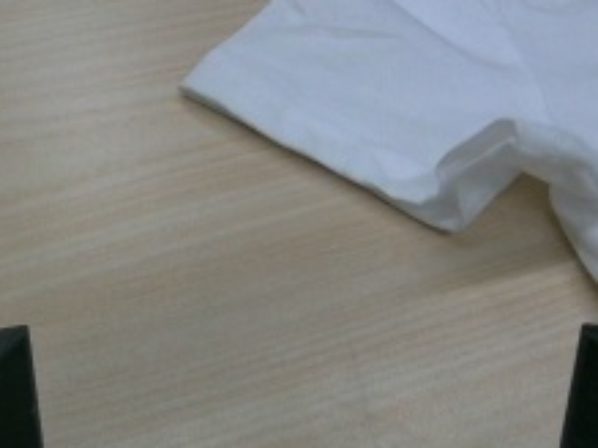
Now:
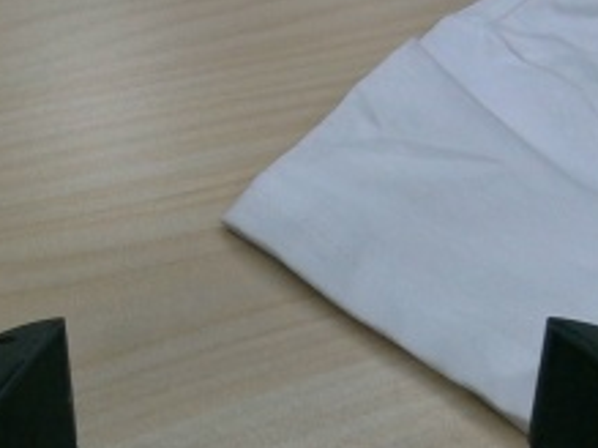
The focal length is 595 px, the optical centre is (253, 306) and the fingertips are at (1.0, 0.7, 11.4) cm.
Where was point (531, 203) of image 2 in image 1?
[426, 68]
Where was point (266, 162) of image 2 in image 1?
[215, 46]
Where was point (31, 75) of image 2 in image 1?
out of view
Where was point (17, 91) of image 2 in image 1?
[11, 7]
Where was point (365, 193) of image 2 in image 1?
[293, 63]
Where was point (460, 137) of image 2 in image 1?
[371, 22]
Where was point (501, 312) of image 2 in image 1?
[397, 138]
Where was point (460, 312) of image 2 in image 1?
[364, 139]
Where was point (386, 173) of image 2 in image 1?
[310, 48]
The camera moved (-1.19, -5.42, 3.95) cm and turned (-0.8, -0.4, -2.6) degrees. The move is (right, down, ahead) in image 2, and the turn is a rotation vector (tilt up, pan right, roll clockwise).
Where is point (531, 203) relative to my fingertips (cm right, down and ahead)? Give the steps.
In image 1: (426, 68)
Lens distortion: small
Corrected for the turn = (426, 68) rotated by (0.8, 0.4, 2.6) degrees = (442, 66)
Parallax in y = 66 - 203 = -137 px
Pixels from centre = 66 - 306 = -240 px
Depth = (focal length * move down - pixels from centre * move ahead) / parallax = (595 * (-5.42) - (-240) * 3.95) / (-137) = (-3224.9 - (-948)) / (-137) = -2276.9 / (-137) = 16.6 cm
Right of the camera = (x - centre x) * depth / focal length = (531 - 253) * 16.6 / 595 = 7.8 cm
Down from the camera = (y - centre y) * depth / focal length = (203 - 306) * 16.6 / 595 = -2.9 cm
From the fingertips = (right, down, depth) - fingertips = (7.8, -2.9, 16.6) - (1.0, 0.7, 11.4) = (6.8, -3.6, 5.2) cm
Would the fingertips close on that exact spot? no
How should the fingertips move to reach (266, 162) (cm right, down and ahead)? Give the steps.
In image 1: (215, 46)
Lens distortion: small
Corrected for the turn = (215, 46) rotated by (0.8, 0.4, 2.6) degrees = (231, 35)
Parallax in y = 35 - 162 = -127 px
Pixels from centre = 35 - 306 = -271 px
Depth = (focal length * move down - pixels from centre * move ahead) / parallax = (595 * (-5.42) - (-271) * 3.95) / (-127) = (-3224.9 - (-1070.45)) / (-127) = -2154.45 / (-127) = 17.0 cm
Right of the camera = (x - centre x) * depth / focal length = (266 - 253) * 17.0 / 595 = 0.4 cm
Down from the camera = (y - centre y) * depth / focal length = (162 - 306) * 17.0 / 595 = -4.1 cm
From the fingertips = (right, down, depth) - fingertips = (0.4, -4.1, 17.0) - (1.0, 0.7, 11.4) = (-0.6, -4.8, 5.6) cm
Would the fingertips close on that exact spot? no
